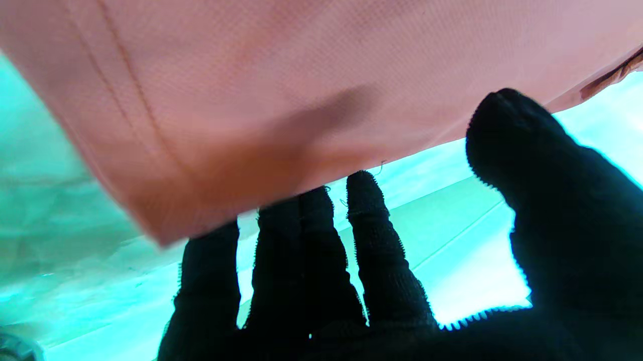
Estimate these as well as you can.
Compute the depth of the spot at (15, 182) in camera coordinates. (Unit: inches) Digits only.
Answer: 3.3
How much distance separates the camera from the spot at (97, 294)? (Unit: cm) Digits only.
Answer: 16.4
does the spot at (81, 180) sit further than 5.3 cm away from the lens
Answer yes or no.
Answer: Yes.
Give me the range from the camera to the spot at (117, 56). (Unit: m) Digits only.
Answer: 0.069
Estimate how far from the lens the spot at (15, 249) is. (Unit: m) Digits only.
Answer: 0.106
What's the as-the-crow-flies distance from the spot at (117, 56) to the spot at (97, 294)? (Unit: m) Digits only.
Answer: 0.162
